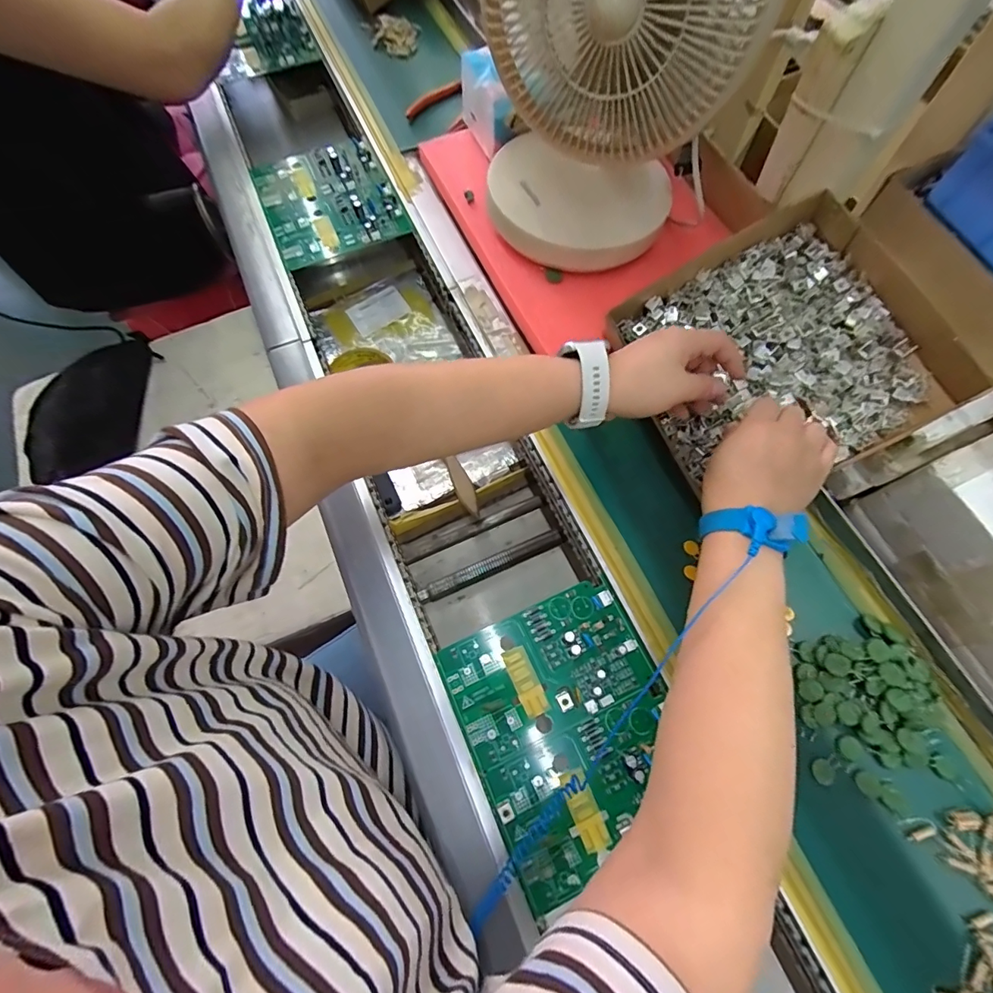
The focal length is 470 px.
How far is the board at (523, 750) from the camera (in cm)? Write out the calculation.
Endpoints: (474, 632), (575, 896)
True span ≈ 22.4 cm
Span in the image = sqrt((575 - 474)^2 + (896 - 632)^2) = 283 px
Depth = focal length * true span / span in the image = 470 * 22.4 / 283 = 37.2 cm
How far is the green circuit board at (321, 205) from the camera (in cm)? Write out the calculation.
Endpoints: (268, 225), (390, 181)
True span ≈ 16.3 cm
Span in the image = sqrt((390 - 268)^2 + (225 - 181)^2) = 130 px
Depth = focal length * true span / span in the image = 470 * 16.3 / 130 = 58.9 cm
